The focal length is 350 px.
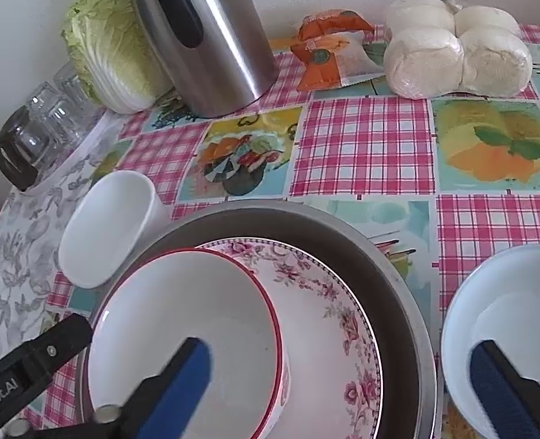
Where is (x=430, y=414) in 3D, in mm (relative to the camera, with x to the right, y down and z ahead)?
(70, 89, 130)

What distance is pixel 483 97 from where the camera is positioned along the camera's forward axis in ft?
0.948

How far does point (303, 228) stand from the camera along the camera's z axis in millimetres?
214

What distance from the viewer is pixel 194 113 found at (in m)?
0.431

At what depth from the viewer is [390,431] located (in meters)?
0.135

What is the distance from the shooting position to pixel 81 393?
0.203 m

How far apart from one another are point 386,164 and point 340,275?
137mm

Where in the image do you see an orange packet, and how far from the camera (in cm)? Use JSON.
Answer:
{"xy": [330, 50], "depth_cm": 33.9}

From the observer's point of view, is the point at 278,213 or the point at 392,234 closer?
the point at 278,213

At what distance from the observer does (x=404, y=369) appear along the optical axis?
14.8 centimetres

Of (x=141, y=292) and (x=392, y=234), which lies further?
(x=392, y=234)

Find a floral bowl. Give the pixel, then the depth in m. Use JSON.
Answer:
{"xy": [324, 389], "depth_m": 0.181}

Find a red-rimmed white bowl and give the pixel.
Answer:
(193, 331)

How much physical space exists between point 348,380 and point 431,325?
0.245 ft

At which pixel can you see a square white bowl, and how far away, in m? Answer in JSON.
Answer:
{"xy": [106, 229], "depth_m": 0.335}

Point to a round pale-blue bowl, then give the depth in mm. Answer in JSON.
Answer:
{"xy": [536, 331], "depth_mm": 154}

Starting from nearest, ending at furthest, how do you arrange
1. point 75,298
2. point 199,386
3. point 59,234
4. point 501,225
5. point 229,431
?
1. point 199,386
2. point 229,431
3. point 501,225
4. point 75,298
5. point 59,234

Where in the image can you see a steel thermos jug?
(198,10)

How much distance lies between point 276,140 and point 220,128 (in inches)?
3.37

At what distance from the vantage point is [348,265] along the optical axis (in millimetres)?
190

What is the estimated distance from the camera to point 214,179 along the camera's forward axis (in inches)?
13.64

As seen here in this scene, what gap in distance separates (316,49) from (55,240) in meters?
0.401

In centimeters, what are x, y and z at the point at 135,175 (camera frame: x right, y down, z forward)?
(-12.2, -4.0, 30.1)
